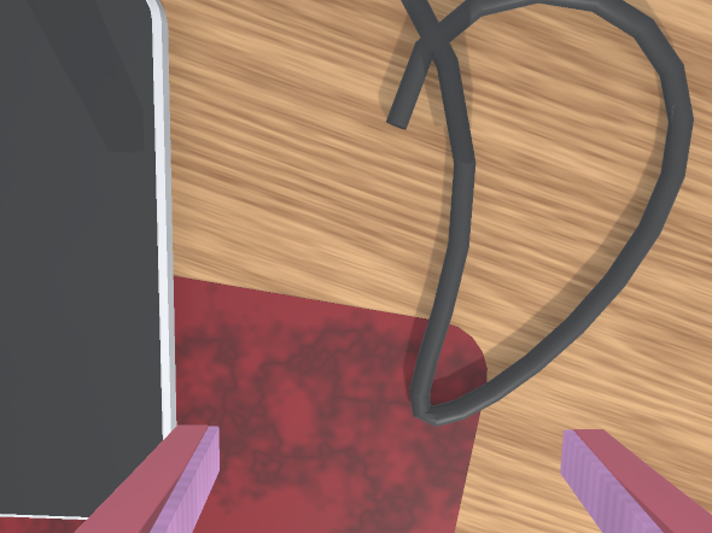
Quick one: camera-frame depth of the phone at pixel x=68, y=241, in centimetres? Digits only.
15.9
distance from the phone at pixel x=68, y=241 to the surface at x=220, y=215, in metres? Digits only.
0.043
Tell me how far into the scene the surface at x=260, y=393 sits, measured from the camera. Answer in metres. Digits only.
0.174
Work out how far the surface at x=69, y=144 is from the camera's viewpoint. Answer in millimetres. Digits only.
155
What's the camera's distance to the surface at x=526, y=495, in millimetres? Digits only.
177
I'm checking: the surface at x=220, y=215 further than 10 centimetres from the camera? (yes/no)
Yes
